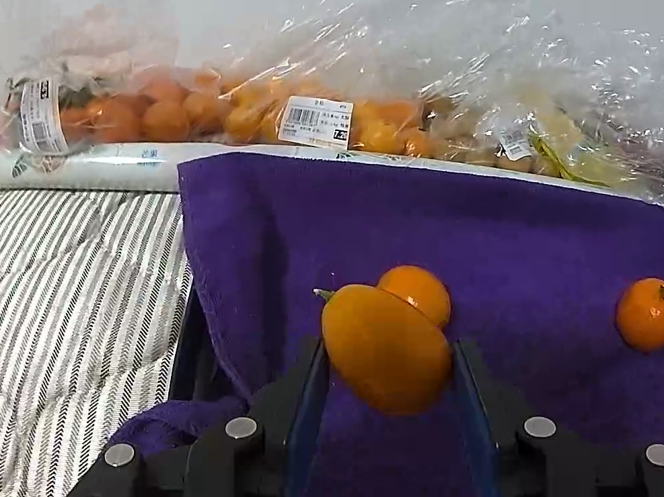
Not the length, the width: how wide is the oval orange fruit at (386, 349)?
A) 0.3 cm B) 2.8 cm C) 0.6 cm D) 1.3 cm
B

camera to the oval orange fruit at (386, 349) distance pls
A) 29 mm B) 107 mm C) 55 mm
B

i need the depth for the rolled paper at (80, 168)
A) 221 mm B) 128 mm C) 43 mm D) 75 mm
A

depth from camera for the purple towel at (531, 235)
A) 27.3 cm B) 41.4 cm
A

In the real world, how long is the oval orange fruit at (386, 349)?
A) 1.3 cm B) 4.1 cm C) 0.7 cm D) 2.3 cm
B

